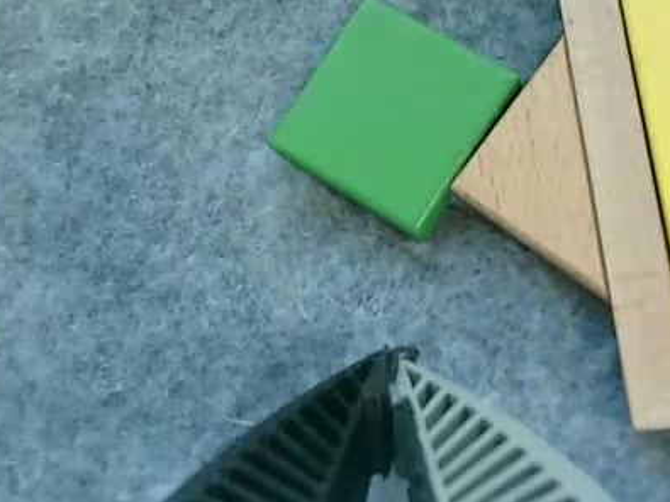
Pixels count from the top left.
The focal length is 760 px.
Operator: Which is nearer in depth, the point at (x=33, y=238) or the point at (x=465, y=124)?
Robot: the point at (x=465, y=124)
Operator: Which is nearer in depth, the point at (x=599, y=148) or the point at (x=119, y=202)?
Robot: the point at (x=599, y=148)
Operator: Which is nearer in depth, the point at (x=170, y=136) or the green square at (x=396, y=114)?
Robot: the green square at (x=396, y=114)
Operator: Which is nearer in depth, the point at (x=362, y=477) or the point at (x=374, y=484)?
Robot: the point at (x=362, y=477)
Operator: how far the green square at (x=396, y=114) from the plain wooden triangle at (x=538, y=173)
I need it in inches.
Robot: 1.1 inches
